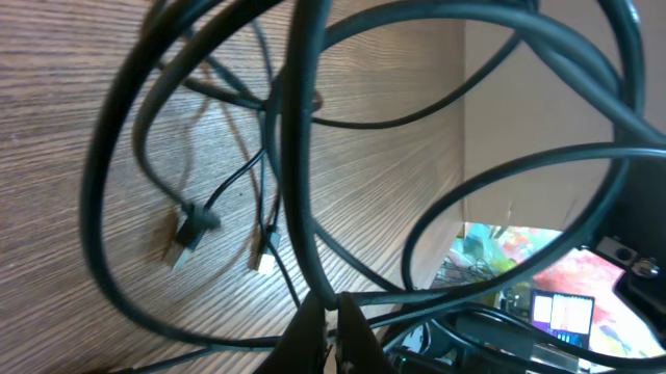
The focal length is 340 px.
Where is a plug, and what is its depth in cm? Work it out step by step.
Position in the image: (264, 259)
Edge pixels: (262, 274), (274, 225)
Span in the image = sqrt((274 - 262)^2 + (274 - 225)^2) = 50 px
Actual span ≈ 3.6 cm
Depth = focal length * actual span / span in the image = 340 * 3.6 / 50 = 24.5 cm
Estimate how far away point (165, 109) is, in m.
0.173
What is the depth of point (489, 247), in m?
2.453
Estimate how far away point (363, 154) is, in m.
0.366
